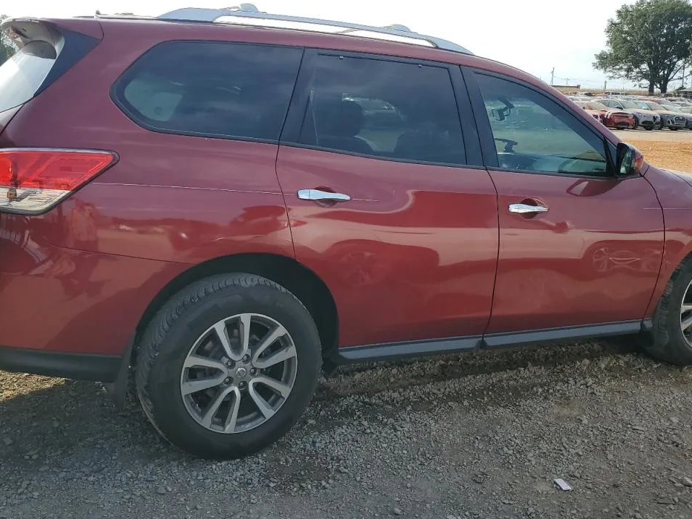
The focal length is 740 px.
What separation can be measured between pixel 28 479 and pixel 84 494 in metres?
0.27

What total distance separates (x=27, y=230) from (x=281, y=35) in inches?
56.8

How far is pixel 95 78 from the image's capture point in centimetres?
303

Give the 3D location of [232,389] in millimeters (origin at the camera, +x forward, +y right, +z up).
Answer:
(3232, -496, -570)

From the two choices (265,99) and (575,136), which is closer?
(265,99)

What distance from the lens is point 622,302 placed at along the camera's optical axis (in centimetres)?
427

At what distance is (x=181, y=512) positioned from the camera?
2932 mm

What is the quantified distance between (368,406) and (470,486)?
84cm

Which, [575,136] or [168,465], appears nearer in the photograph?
[168,465]

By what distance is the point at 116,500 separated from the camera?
2.98 meters

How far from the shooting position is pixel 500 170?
3823 mm

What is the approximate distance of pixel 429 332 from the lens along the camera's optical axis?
3752mm

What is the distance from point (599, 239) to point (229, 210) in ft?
6.88

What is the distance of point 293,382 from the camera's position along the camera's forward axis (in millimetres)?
3346

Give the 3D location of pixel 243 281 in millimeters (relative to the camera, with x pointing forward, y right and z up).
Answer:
(3211, -447, -95)

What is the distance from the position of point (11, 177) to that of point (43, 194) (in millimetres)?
137

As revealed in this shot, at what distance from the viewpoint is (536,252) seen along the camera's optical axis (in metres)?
3.86

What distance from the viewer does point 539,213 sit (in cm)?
384

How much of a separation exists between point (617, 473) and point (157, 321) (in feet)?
7.10

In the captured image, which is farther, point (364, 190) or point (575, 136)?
point (575, 136)

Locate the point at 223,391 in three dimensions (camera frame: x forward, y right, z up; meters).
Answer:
(3.22, -0.53, -0.57)
